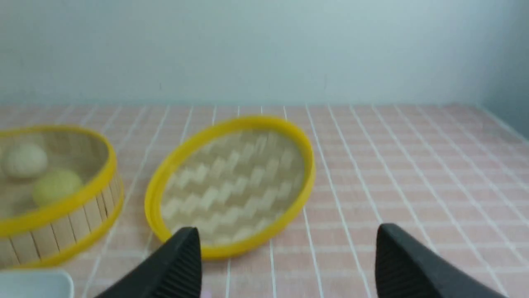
- What are the coordinates, in inches, of the yellow bun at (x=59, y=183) in a camera-centered frame with axes x right, y up, z forward?
= -9.5, -1.2, 16.9
